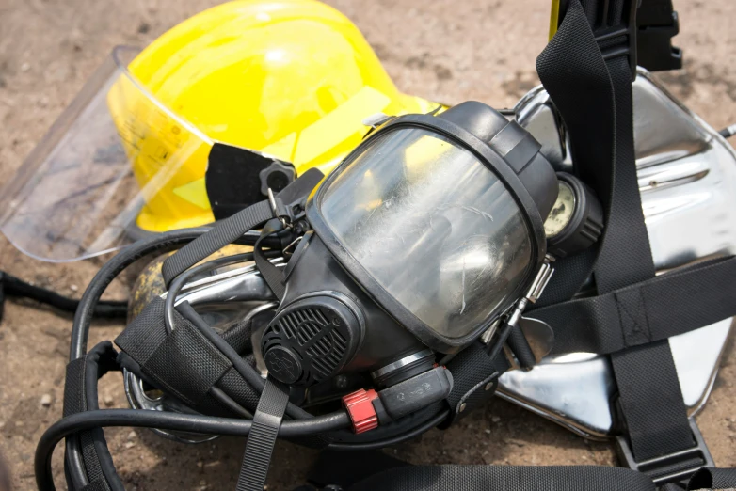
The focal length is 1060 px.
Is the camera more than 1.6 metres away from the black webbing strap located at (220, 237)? no
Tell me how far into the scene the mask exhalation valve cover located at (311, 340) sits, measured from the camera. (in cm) 66.4 centimetres
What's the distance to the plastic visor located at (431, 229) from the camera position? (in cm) 68.0 centimetres
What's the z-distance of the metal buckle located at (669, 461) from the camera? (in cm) 79.6 centimetres
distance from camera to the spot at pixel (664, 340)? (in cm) 80.8 centimetres
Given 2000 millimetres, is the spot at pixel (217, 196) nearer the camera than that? yes
